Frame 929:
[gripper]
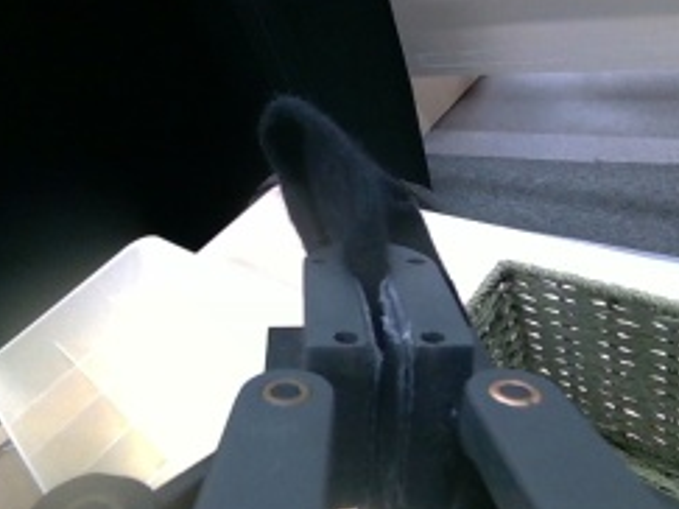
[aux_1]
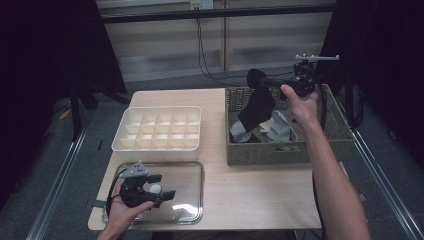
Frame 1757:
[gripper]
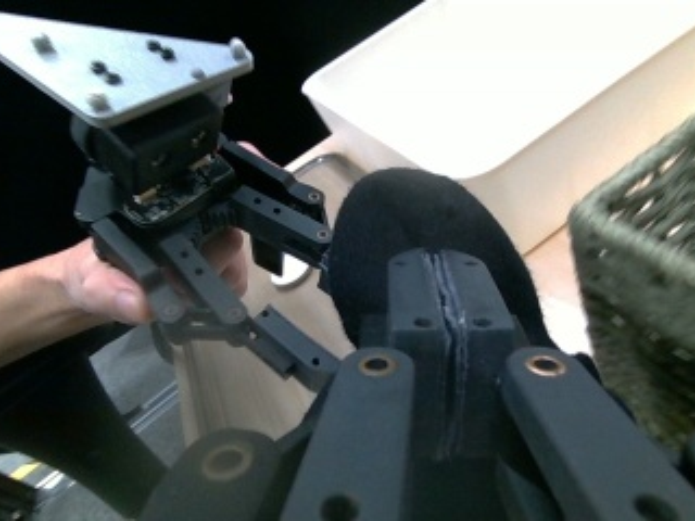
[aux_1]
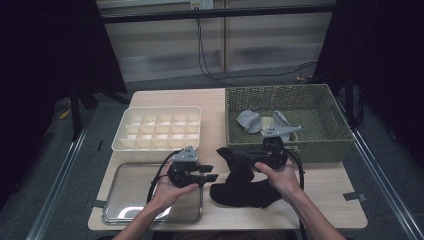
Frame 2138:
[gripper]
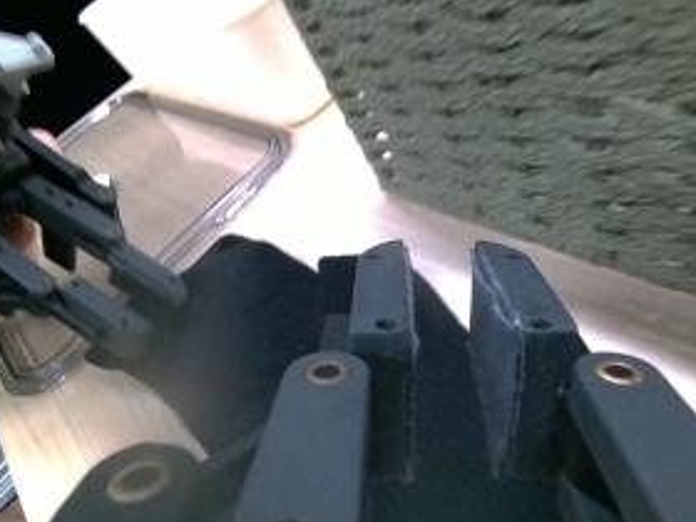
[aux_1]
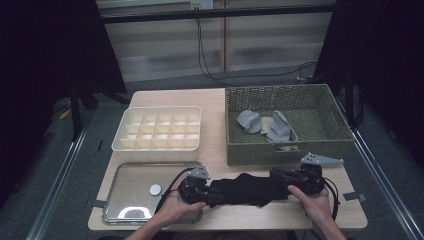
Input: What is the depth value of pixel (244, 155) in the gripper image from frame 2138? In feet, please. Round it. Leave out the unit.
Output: 1
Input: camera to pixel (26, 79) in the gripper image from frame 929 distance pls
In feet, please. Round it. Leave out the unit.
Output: 4
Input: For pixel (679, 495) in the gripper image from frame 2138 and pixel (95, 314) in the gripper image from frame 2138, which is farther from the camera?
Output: pixel (95, 314) in the gripper image from frame 2138
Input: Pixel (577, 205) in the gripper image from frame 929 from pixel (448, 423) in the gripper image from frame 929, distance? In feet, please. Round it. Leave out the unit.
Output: 5
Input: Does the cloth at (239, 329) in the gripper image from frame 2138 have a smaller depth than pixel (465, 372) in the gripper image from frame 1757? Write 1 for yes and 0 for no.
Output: 0
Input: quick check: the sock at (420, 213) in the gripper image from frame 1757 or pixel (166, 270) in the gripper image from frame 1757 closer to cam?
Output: sock at (420, 213) in the gripper image from frame 1757
